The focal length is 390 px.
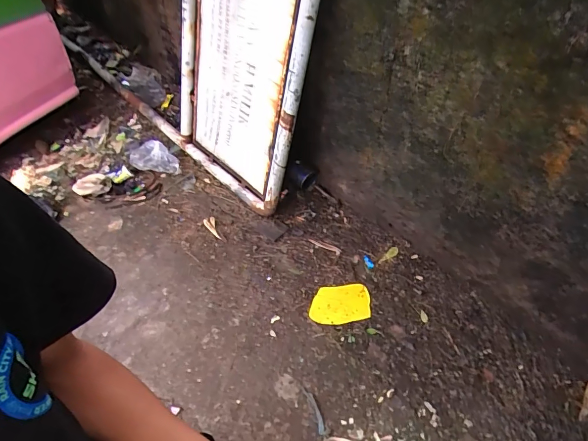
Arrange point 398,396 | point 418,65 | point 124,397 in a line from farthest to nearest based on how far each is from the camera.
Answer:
point 398,396, point 418,65, point 124,397

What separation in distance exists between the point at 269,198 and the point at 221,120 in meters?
0.404

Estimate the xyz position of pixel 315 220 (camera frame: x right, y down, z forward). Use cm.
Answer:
(9.1, -0.1, 161.6)

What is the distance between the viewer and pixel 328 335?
133.3 centimetres

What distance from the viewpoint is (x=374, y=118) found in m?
1.287

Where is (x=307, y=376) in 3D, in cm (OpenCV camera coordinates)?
(4.3, 49.5, 124.7)

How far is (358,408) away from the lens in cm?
119.1

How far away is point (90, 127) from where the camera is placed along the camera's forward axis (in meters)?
2.001

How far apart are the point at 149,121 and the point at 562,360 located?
6.512 ft

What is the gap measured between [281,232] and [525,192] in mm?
869

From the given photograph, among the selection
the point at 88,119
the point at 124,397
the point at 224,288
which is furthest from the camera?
the point at 88,119

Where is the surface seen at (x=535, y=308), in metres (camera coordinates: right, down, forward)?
(0.774, 0.281, 1.253)

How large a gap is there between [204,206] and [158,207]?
0.198m

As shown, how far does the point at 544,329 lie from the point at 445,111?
780mm

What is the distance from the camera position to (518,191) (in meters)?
1.085

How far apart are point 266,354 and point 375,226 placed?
0.655 metres

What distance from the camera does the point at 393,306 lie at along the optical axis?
138.7 cm

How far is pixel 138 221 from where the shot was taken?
1.648m

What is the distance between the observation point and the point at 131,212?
1.662 m

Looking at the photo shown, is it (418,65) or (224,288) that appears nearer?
(418,65)

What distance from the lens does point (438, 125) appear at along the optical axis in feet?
3.730

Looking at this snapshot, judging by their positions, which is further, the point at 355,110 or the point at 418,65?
the point at 355,110

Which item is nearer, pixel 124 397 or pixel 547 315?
pixel 124 397
